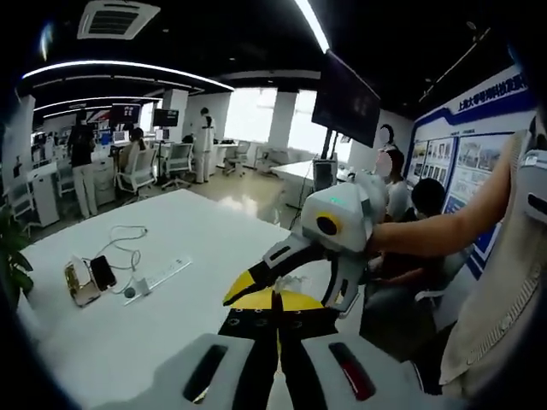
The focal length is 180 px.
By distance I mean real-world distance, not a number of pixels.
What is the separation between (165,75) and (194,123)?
7.867 feet

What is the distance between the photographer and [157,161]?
10.441ft

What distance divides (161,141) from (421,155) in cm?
522.2

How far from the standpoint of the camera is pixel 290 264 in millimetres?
205

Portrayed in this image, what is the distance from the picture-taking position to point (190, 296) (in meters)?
0.418

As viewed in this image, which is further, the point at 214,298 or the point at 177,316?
the point at 214,298

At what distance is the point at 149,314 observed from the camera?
0.314 metres

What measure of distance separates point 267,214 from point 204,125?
2.159m

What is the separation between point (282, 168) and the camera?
8.216 ft

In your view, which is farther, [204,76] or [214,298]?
[204,76]

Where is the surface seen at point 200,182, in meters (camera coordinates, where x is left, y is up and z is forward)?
(1.661, 0.496, 3.655)

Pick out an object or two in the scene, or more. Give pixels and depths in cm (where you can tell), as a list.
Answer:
- phone [102,272]
- white power strip [158,278]: 43.5 cm
- small gold-coloured box [76,285]

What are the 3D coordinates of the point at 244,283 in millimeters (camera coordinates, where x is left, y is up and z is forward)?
(36, -86, 186)

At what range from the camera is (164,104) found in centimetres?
491.8

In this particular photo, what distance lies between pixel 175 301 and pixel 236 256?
0.291 m

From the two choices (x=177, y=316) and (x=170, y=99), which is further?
(x=170, y=99)

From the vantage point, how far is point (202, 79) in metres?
3.710

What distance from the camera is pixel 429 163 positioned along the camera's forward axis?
90.13 inches
